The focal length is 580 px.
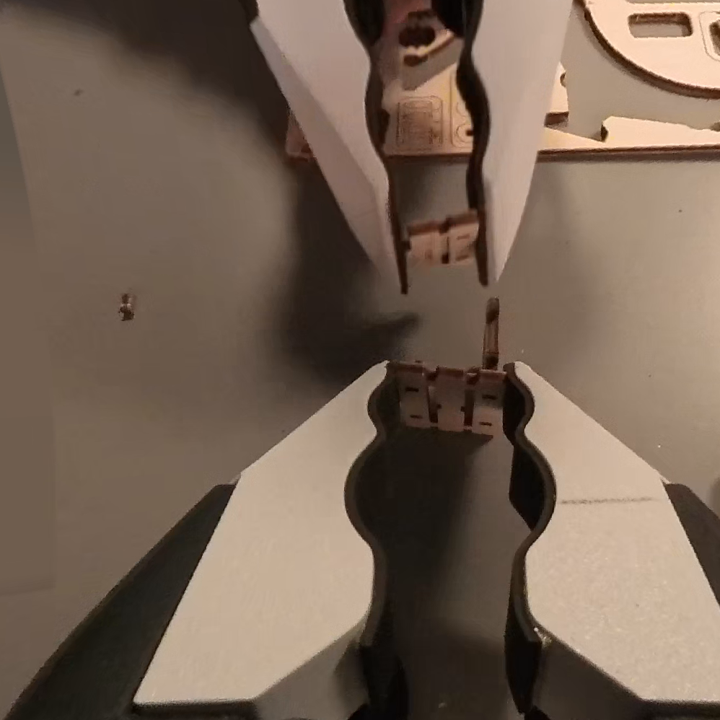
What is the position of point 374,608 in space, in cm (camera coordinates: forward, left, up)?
(7.2, -0.2, -3.2)

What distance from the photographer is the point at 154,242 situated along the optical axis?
204 mm

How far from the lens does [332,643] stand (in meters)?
0.068

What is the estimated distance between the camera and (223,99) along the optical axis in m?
0.228

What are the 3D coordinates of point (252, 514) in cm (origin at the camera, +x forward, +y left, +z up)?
(9.1, 1.6, -2.5)

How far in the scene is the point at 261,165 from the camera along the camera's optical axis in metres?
0.212

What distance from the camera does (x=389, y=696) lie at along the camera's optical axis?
12.9 centimetres

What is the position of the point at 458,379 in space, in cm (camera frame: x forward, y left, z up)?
(12.7, -2.2, -0.5)

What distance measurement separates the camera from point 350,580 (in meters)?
0.076

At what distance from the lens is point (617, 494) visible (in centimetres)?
8.5

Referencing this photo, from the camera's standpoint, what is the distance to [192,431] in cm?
17.1

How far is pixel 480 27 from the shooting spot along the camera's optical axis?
13.2cm
